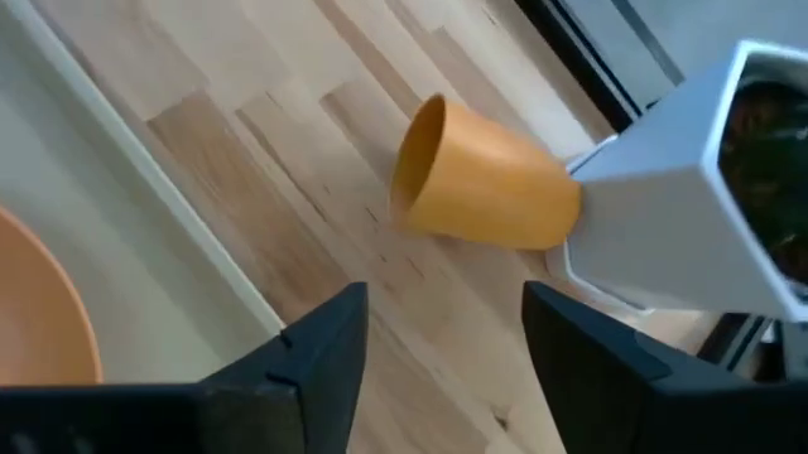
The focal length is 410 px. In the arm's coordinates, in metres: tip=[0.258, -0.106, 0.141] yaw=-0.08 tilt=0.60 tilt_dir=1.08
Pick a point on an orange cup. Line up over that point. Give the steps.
Orange cup: at (486, 189)
Going straight down, the gripper lands at: (366, 301)
Offset right in the picture ≈ 0.053 m
Offset up in the picture ≈ 0.058 m
Picture right, in the arm's axes = (cos(yaw), sin(yaw)) = (cos(-0.08), sin(-0.08)) = (0.997, -0.080)
Picture up, in the arm's axes = (-sin(yaw), cos(yaw)) = (0.080, 0.997)
Move = offset right · picture right + offset up · picture up = 0.053 · (0.997, -0.080) + 0.058 · (0.080, 0.997) = (0.057, 0.054) m
New position = tip + move = (0.258, -0.106) + (0.057, 0.054) = (0.315, -0.052) m
Length of the move = √(0.057² + 0.054²) = 0.079 m
Already lined up (within 0.02 m)? 0.079 ≥ 0.02, so no
